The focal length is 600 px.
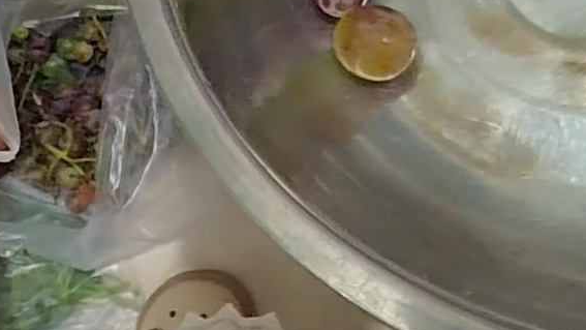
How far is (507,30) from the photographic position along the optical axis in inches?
9.69

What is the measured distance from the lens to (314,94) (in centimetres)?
25.7

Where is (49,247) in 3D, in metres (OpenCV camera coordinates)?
(-0.198, 0.066, 0.474)

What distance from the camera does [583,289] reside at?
0.631 ft

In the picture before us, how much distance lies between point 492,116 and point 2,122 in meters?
0.360

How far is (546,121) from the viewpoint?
0.235 meters

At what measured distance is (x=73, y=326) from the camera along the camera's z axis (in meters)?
0.568

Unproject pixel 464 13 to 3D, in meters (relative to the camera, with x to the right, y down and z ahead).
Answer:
(0.072, -0.064, 0.252)

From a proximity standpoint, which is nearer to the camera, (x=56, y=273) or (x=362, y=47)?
(x=362, y=47)

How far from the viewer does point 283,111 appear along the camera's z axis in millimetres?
260

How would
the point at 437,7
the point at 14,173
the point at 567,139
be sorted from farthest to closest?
the point at 14,173 > the point at 437,7 > the point at 567,139

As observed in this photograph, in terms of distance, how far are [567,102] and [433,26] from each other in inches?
2.40

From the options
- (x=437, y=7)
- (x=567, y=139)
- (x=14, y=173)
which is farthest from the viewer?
(x=14, y=173)

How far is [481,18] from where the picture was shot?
0.250 m

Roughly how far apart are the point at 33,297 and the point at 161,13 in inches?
19.05

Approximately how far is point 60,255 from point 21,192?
9.6 cm

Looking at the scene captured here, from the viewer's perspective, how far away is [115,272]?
23.48 inches

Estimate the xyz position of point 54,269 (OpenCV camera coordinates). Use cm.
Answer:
(-23.5, 10.2, 57.6)

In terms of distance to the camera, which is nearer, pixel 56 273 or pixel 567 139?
pixel 567 139

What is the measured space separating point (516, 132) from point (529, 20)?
1.86 inches

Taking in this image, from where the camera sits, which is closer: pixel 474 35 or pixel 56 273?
pixel 474 35

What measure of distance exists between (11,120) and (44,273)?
0.625ft

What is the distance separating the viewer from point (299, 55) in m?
0.257
